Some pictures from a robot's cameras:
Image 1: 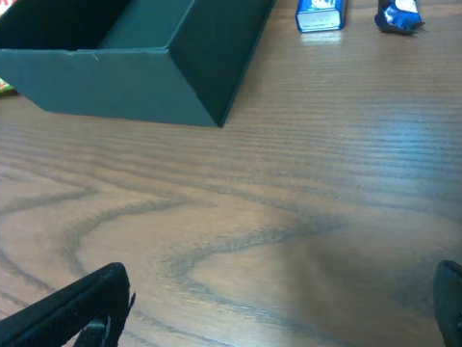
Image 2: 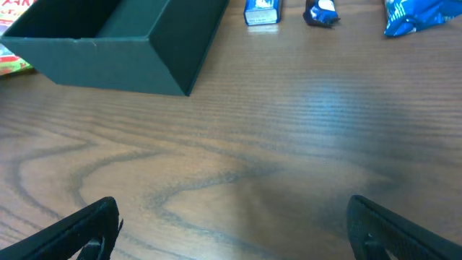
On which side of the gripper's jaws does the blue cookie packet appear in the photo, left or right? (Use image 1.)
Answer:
Right.
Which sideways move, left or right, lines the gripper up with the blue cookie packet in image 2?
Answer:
Right.
